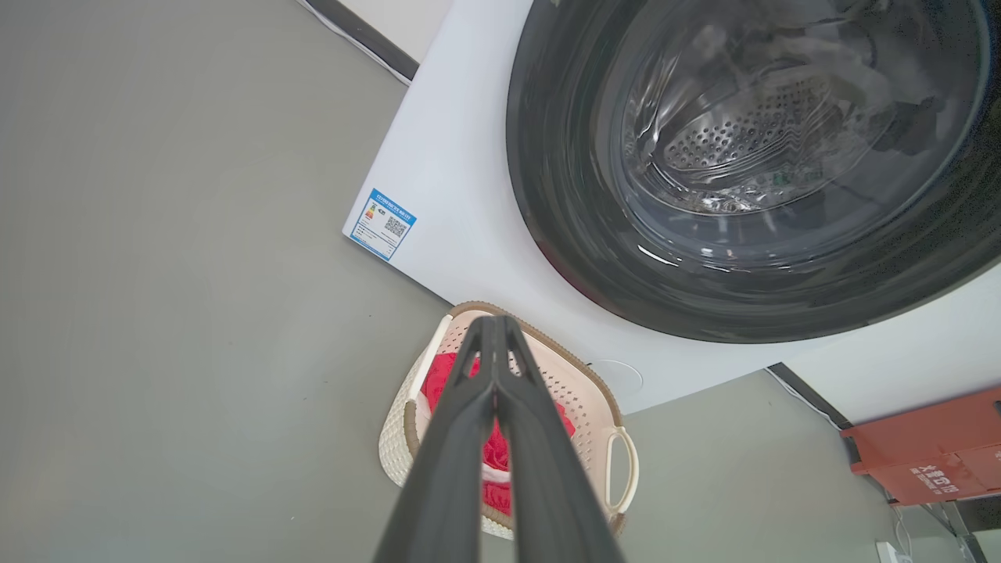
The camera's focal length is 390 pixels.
Seen from the camera, which is farther off, the blue-edged label near (x=383, y=224) or the orange-red box near (x=923, y=445)? -> orange-red box
Would the blue-edged label near (x=383, y=224) go between two walls 20 cm apart? -> yes
Quick one: depth of the basket near (x=583, y=399) in cm? Just the number. -> 57.8
Distance from the blue-edged label near (x=383, y=224) to the basket near (x=583, y=399) in cm? Just the number. -> 40.0
